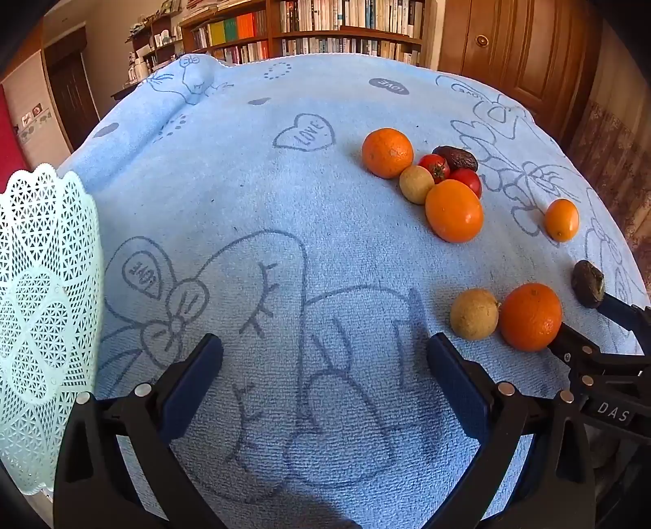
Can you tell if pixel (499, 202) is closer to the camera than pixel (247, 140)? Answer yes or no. yes
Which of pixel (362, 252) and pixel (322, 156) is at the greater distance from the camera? pixel (322, 156)
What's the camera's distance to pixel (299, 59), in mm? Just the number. 371
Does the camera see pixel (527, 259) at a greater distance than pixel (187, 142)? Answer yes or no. no
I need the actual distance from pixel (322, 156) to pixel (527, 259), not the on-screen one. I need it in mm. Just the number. 182
